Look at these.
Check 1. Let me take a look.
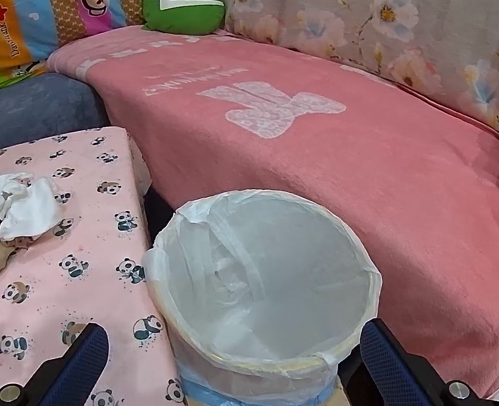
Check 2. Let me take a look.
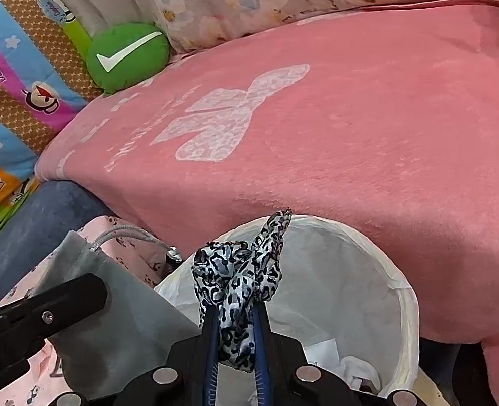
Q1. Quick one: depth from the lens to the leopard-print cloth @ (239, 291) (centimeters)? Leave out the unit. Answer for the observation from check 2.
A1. 11.0

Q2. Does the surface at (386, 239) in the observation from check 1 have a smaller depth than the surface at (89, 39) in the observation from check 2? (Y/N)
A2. Y.

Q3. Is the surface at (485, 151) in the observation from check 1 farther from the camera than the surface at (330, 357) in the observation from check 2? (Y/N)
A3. Y.

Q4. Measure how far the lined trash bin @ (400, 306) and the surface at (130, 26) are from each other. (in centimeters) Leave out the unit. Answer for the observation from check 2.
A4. 134.6

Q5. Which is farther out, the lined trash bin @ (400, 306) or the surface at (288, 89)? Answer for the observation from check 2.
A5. surface at (288, 89)

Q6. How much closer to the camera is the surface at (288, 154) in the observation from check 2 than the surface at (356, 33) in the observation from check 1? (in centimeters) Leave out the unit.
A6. 52.4

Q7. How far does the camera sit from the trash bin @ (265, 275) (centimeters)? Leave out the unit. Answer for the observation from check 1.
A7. 49.2

